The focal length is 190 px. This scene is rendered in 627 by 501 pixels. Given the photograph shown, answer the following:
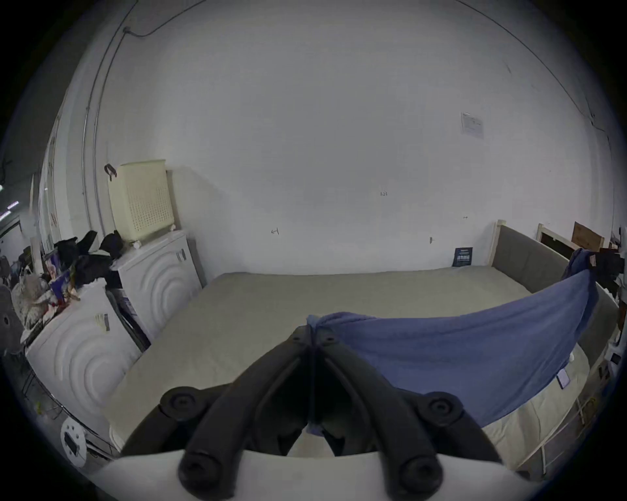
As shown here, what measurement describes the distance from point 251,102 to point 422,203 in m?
1.166

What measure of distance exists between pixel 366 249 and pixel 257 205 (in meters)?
0.699

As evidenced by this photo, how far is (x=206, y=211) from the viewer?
1.082 metres

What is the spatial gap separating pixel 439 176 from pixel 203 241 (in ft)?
5.237

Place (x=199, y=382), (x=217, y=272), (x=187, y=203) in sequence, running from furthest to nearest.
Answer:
(x=217, y=272) > (x=187, y=203) > (x=199, y=382)

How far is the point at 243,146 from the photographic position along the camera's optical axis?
0.917 m

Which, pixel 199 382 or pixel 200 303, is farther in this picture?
pixel 200 303

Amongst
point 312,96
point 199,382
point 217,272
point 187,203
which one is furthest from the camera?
point 217,272

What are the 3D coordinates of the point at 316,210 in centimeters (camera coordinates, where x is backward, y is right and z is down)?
(-102.9, 1.5, -22.8)

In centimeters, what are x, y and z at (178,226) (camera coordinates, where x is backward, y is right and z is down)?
(-114.0, -101.0, -18.3)

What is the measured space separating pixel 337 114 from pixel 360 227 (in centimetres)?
65.5

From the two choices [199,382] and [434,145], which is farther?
[434,145]

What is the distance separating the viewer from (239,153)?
93.2cm

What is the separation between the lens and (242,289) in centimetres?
97.6

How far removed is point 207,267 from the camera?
1.245 metres

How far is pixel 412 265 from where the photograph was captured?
109.7cm

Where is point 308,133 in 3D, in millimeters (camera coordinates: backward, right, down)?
(-872, -28, -636)

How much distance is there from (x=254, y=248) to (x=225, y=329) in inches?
23.03

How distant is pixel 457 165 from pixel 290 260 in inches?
48.00

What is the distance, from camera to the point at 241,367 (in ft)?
1.679

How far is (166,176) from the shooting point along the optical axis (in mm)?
908

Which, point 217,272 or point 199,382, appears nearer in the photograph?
point 199,382

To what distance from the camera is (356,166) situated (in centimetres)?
91.9
